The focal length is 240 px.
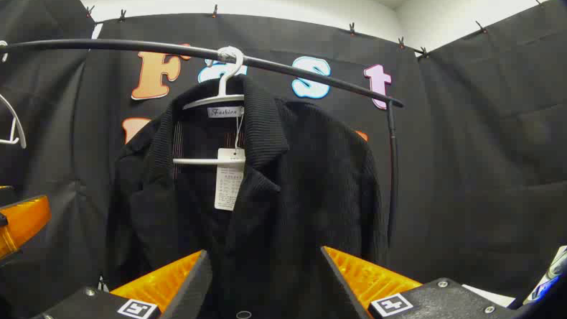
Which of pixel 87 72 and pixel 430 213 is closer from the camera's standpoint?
pixel 87 72

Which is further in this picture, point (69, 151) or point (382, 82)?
point (382, 82)

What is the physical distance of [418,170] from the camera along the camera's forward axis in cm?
107.2

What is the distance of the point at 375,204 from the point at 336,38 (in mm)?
1091

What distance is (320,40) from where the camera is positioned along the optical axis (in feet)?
3.286

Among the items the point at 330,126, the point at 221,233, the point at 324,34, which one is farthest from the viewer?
the point at 324,34

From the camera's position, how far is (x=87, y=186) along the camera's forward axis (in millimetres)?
744

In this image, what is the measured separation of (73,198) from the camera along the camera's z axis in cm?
68.2

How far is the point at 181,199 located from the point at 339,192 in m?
0.234

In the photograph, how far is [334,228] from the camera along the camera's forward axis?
252 millimetres

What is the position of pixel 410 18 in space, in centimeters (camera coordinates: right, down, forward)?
(119.5, -137.3, 144.7)

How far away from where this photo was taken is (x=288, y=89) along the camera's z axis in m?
1.001

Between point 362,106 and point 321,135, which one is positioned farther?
point 362,106

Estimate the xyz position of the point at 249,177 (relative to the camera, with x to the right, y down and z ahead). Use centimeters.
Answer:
(-3.6, 2.1, 24.3)

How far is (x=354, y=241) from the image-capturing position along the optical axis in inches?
9.56

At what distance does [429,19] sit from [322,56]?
1307mm

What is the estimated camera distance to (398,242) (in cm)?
103.6

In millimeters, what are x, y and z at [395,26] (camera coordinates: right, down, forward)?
(1059, -1312, 1562)

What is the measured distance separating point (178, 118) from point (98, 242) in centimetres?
94.5

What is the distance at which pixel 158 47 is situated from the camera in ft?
0.907

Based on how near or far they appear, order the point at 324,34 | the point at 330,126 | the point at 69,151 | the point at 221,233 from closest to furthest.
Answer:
the point at 330,126 < the point at 221,233 < the point at 69,151 < the point at 324,34

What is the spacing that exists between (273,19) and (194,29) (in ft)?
1.341

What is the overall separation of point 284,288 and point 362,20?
202.6 centimetres
